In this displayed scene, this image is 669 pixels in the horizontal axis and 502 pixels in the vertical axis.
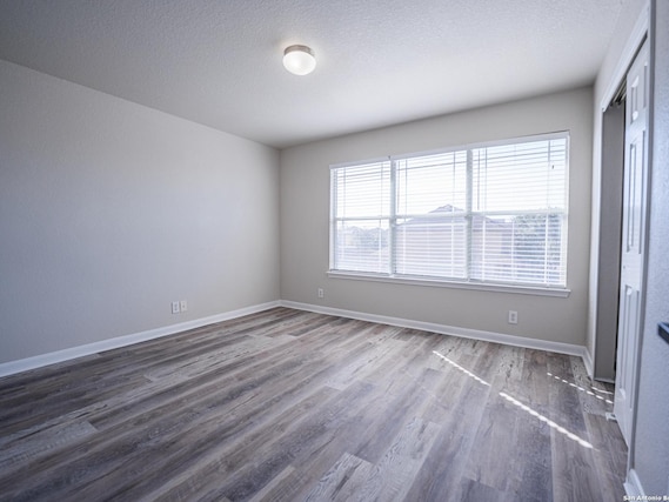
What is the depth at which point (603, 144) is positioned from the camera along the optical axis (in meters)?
2.22

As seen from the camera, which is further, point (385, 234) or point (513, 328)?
point (385, 234)

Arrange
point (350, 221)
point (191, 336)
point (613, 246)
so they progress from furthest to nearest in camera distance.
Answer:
point (350, 221)
point (191, 336)
point (613, 246)

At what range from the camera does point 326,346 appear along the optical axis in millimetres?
3216

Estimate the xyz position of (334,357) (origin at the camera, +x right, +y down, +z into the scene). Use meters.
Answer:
(0.01, 1.04, 2.89)

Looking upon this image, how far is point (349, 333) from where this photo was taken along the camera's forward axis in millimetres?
3642

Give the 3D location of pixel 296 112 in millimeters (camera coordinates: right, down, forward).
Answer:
(-430, -1624, 3522)

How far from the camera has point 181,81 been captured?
2.87m

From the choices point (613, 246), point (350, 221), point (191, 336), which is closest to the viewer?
point (613, 246)

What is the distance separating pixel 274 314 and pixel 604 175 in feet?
13.5

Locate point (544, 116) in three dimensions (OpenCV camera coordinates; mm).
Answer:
(2137, -1354, 2919)

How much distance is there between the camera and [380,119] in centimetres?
369

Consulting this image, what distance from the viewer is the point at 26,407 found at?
2150 mm

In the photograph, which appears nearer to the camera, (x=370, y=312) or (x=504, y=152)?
(x=504, y=152)

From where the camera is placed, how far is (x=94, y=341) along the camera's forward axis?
3113 mm

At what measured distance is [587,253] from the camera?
2.75 metres

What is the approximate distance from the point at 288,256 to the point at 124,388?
9.67 ft

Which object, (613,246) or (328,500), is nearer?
(328,500)

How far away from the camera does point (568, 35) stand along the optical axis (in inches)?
81.7

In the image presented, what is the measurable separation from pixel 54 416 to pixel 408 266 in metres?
3.48

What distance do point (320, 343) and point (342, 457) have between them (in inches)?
68.1

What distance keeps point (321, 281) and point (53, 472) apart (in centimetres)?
339

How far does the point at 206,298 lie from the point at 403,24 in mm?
3710
